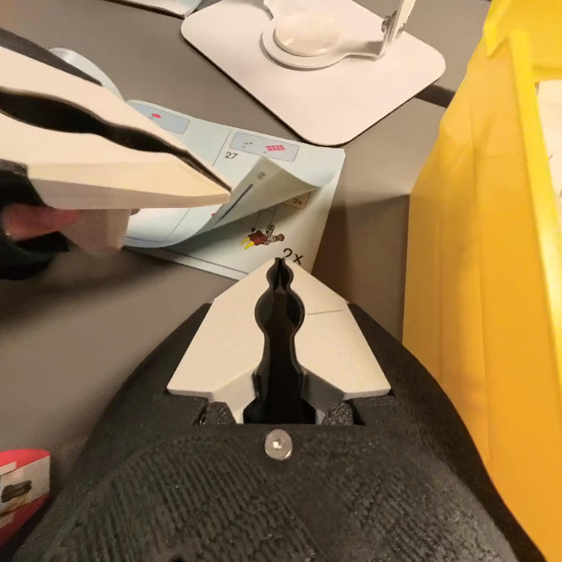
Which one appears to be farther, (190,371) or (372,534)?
(190,371)

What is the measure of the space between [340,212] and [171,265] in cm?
12.4

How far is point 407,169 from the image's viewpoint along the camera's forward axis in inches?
7.19

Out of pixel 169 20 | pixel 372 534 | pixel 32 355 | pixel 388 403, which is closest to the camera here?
pixel 372 534

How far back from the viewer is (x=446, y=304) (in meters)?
0.10

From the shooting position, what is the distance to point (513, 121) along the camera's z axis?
6.6cm

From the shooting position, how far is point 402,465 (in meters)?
0.05

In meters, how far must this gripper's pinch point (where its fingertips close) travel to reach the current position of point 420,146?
0.15

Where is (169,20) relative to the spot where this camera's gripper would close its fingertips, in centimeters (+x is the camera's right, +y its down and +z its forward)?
(-11.7, -26.0, 9.5)

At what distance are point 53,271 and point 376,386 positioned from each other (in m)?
0.21

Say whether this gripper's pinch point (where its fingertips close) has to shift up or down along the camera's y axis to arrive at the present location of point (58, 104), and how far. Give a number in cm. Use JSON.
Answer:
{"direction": "up", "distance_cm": 5.2}

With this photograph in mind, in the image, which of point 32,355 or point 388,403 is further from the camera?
point 32,355

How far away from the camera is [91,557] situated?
0.04m

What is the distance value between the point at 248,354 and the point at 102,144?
0.09m

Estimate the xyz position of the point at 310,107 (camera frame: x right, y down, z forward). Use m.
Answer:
(0.025, -0.148, 0.201)

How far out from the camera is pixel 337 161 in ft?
0.61

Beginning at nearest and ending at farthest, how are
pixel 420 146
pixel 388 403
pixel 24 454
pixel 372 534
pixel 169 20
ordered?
pixel 372 534
pixel 388 403
pixel 24 454
pixel 420 146
pixel 169 20

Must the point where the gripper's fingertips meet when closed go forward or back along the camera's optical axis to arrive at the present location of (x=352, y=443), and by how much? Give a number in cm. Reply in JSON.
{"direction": "back", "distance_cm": 10.3}

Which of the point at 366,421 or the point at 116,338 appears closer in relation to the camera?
the point at 366,421

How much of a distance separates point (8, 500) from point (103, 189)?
13.9cm

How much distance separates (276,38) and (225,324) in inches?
10.84

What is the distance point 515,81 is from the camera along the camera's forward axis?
6.8 centimetres

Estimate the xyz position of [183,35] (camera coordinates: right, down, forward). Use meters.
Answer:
(-0.096, -0.243, 0.233)

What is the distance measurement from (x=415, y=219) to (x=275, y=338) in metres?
0.12

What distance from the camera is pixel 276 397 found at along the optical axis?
0.436 ft

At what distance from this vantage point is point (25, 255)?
0.302 feet

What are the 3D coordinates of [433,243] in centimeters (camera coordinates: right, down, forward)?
(7.4, -1.8, 11.5)
